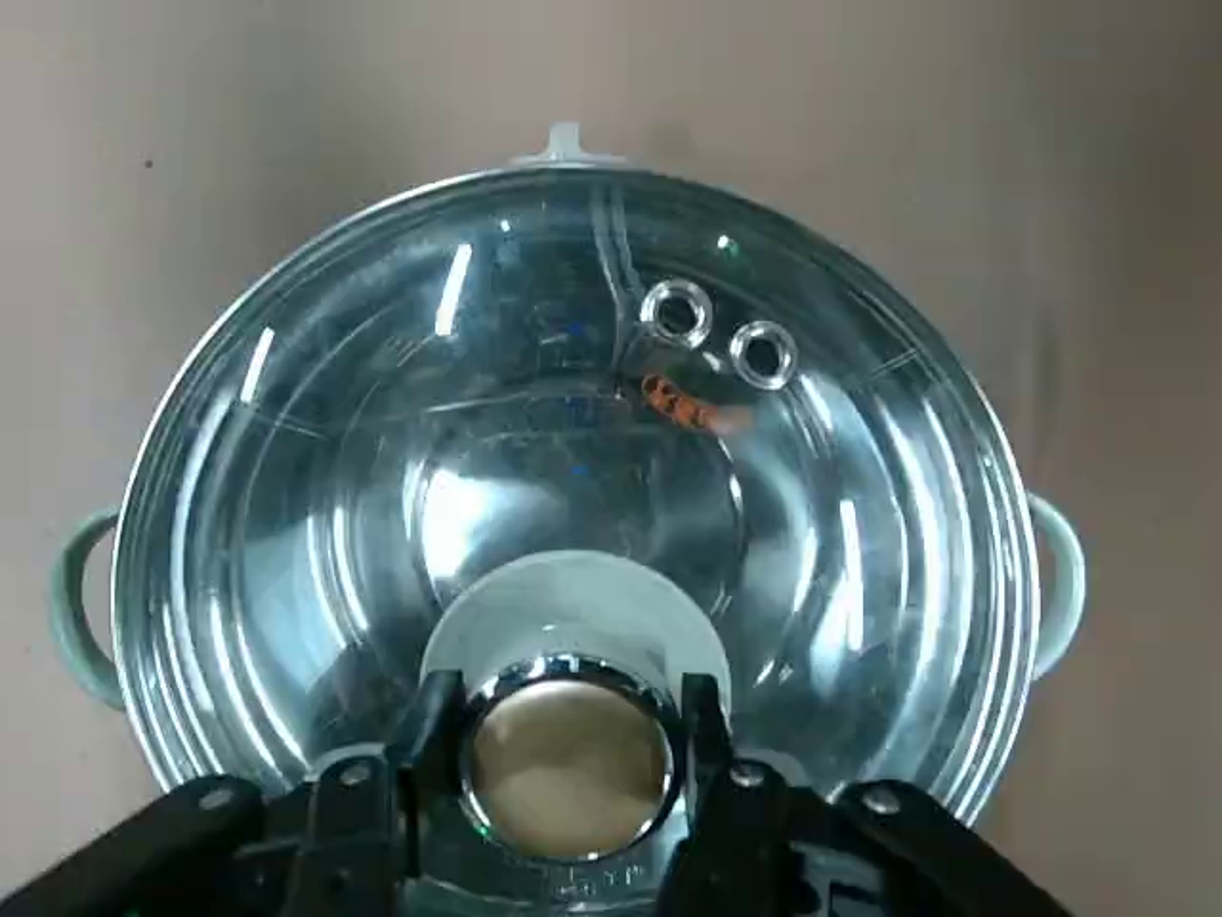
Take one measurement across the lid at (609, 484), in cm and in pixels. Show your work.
True span: about 24.0 cm
Edges: (139, 464), (1022, 503)
Span in the image = sqrt((1022 - 139)^2 + (503 - 464)^2) = 884 px
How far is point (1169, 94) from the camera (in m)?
0.313
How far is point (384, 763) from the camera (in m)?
0.111
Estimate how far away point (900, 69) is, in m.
0.309
